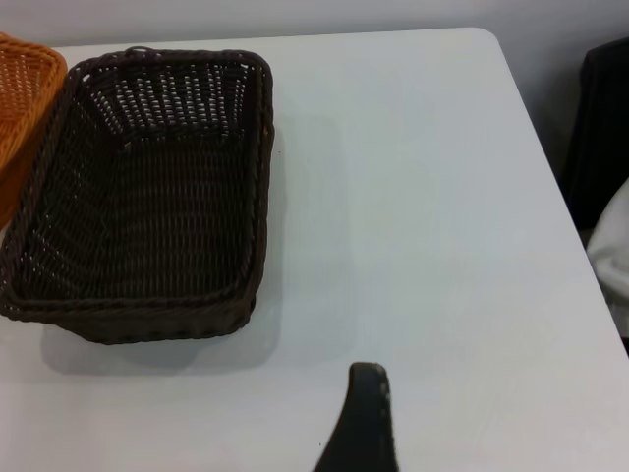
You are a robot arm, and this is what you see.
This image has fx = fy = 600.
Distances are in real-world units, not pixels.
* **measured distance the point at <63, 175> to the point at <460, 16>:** 53.9 cm.
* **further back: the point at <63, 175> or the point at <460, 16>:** The point at <460, 16>.
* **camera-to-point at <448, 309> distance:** 53.0 cm.
